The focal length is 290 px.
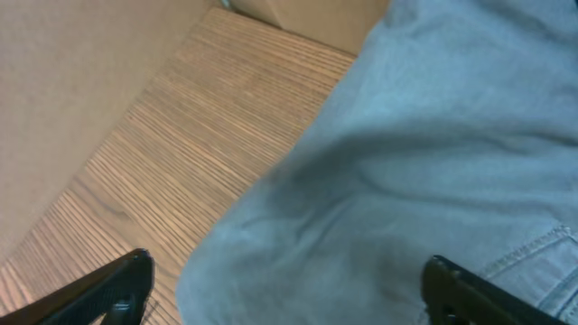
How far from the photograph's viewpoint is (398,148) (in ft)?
0.58

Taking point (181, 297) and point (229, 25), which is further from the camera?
point (229, 25)

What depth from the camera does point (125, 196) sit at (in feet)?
1.04

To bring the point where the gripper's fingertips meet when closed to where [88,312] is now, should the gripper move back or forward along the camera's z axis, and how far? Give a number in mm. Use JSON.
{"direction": "back", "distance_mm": 29}

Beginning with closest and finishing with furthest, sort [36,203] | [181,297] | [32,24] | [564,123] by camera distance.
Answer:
[564,123], [181,297], [32,24], [36,203]

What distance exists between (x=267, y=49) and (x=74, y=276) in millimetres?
317

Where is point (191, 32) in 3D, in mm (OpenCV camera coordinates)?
(-130, -173, 384)

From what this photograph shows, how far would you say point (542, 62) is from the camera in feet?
0.53

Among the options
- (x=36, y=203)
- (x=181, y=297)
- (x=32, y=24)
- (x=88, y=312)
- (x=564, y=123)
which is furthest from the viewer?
(x=36, y=203)

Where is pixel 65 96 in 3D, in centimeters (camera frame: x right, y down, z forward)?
(-24.1, -7.2, 31.0)

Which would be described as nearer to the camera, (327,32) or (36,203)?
(327,32)

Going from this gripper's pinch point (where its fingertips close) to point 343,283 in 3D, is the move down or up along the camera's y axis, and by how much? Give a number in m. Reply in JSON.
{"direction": "down", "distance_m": 0.037}

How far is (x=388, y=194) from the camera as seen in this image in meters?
0.18

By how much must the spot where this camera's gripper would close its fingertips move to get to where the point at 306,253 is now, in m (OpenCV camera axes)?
(0.011, 0.022, 0.085)

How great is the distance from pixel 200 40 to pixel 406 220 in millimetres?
333

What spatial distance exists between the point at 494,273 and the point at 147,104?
0.38 m

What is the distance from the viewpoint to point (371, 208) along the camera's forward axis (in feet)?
0.59

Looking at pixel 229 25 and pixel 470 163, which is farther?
pixel 229 25

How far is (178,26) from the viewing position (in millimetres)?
369

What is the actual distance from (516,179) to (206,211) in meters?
0.24

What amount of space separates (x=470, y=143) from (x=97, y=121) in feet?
1.24

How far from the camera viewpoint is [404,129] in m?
0.18

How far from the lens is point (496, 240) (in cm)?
16.2

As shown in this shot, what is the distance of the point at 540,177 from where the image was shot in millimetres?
161

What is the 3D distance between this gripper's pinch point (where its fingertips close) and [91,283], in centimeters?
5.3

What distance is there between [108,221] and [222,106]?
0.17 meters

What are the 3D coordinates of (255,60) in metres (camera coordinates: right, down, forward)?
(-0.040, -0.117, 0.333)
